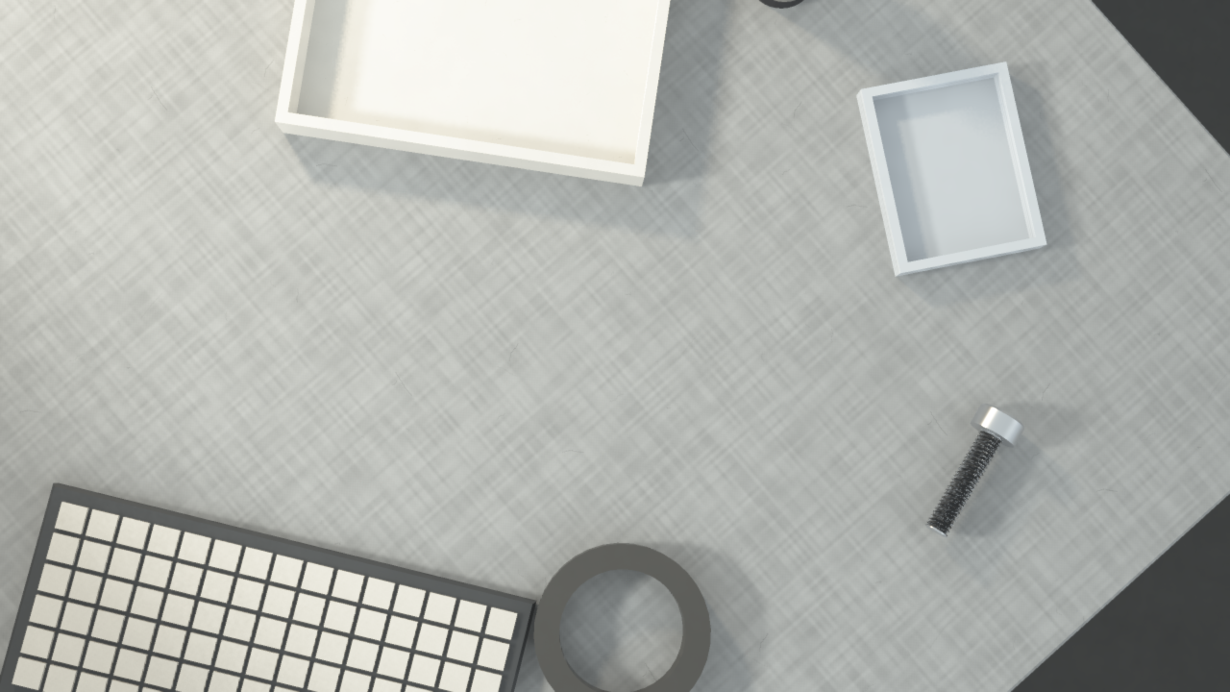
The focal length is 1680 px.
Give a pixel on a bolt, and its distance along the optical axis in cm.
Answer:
(974, 463), 102.9 cm

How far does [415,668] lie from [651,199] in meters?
0.32

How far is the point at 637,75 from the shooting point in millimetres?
1061

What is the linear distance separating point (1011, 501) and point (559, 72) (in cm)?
38.9

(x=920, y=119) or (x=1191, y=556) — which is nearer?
(x=920, y=119)

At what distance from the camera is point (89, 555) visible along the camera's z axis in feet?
3.31

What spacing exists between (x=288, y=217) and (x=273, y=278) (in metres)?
0.04

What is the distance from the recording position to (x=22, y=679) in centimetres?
100.3

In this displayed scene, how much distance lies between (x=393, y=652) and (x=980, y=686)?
0.36 metres

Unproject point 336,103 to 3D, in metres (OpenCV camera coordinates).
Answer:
(-0.174, -0.152, 1.053)

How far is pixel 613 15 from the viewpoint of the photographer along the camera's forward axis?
1.06m

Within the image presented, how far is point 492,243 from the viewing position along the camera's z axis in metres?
1.05

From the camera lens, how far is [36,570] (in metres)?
1.01

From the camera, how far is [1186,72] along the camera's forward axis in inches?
79.38

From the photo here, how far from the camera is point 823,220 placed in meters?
1.06

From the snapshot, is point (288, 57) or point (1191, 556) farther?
point (1191, 556)

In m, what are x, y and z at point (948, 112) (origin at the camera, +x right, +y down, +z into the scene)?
(0.211, -0.147, 1.065)
